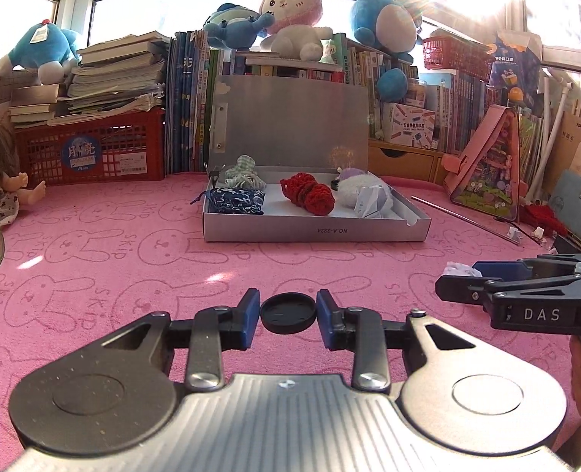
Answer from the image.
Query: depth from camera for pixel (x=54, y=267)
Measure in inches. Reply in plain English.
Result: Pixel (x=54, y=267) is at a depth of 9.1 inches.
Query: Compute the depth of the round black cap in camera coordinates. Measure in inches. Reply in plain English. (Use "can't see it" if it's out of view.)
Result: The round black cap lies at roughly 6.0 inches from the camera.
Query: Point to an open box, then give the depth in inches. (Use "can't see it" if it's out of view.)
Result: (x=315, y=229), 12.9 inches
